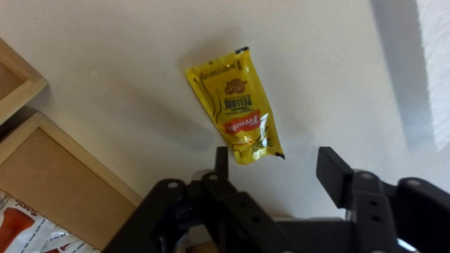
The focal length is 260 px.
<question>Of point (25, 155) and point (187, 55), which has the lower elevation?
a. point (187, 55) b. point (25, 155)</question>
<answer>a.</answer>
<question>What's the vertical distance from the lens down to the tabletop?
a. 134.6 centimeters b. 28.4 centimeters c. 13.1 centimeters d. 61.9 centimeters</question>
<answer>c.</answer>
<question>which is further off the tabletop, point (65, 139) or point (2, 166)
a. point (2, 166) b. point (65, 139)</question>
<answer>a.</answer>
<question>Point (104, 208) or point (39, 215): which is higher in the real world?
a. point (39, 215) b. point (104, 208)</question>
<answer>a.</answer>
